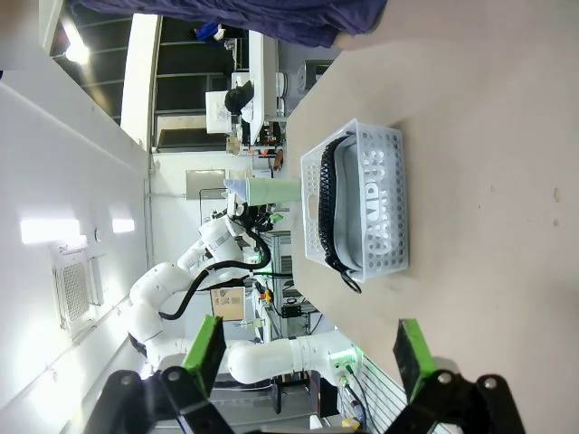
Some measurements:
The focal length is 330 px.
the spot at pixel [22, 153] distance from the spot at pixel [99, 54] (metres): 3.0
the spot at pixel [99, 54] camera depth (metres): 4.2
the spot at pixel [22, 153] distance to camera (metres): 2.2
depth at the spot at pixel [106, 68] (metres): 4.3
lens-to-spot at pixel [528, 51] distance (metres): 0.2
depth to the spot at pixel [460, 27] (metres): 0.3
